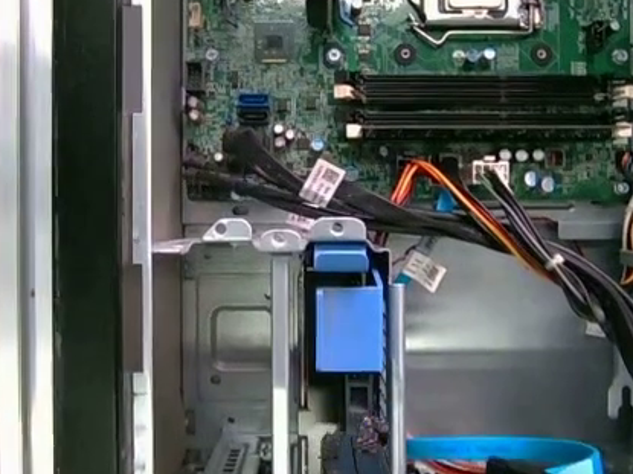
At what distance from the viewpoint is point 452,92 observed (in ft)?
1.045

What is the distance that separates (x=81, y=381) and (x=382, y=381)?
0.093 meters

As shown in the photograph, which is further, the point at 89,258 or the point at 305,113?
the point at 305,113

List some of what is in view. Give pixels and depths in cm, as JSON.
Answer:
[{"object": "disk", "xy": [359, 401], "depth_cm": 19.5}]

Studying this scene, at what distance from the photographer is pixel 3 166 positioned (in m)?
0.345

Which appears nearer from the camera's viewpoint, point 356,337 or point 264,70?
point 356,337

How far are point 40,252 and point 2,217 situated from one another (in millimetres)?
30

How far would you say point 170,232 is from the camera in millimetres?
297

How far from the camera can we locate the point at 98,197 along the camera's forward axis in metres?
0.170

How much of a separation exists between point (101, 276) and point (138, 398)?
0.124ft

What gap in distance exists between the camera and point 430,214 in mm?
278

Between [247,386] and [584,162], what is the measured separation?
0.736 ft

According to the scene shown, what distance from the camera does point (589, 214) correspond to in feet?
1.099

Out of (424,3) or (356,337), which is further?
(424,3)

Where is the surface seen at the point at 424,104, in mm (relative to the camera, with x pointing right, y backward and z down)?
(58, -322, -71)

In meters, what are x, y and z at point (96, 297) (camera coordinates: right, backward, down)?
(-0.062, -0.170, 0.017)

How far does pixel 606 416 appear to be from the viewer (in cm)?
34.8

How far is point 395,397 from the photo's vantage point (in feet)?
0.652
